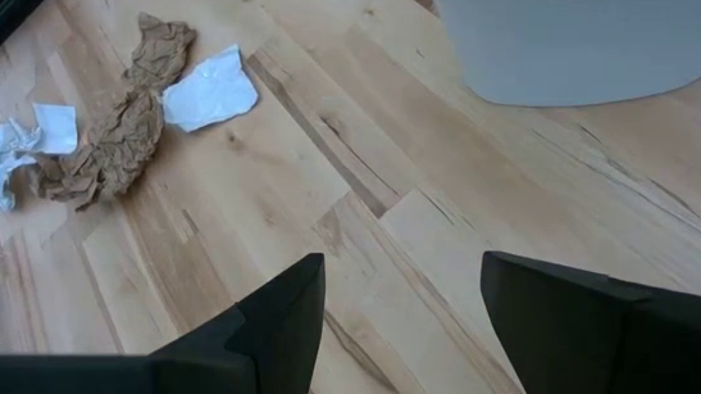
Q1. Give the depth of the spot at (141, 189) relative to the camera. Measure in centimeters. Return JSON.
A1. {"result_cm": 37.3}

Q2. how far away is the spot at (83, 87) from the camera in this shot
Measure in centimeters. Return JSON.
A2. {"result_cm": 44.9}

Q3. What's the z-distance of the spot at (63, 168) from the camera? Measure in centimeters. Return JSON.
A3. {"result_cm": 40.8}

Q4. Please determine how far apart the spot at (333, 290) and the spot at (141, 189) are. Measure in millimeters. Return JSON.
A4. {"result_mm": 211}

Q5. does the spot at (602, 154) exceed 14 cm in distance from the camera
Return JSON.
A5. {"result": true}

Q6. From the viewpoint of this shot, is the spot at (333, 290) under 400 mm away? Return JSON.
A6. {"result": true}

